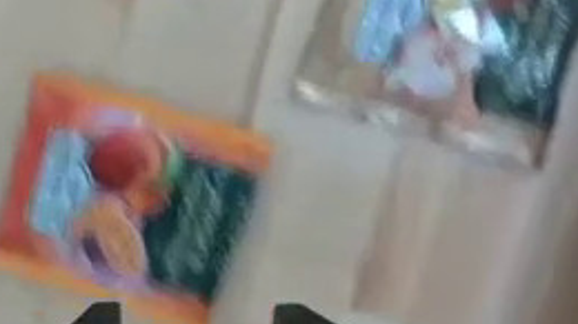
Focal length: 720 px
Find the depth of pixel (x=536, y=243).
about 0.233m
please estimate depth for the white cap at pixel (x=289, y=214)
I can't spot any white cap.
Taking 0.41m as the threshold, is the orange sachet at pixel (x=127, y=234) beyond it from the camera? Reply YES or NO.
NO
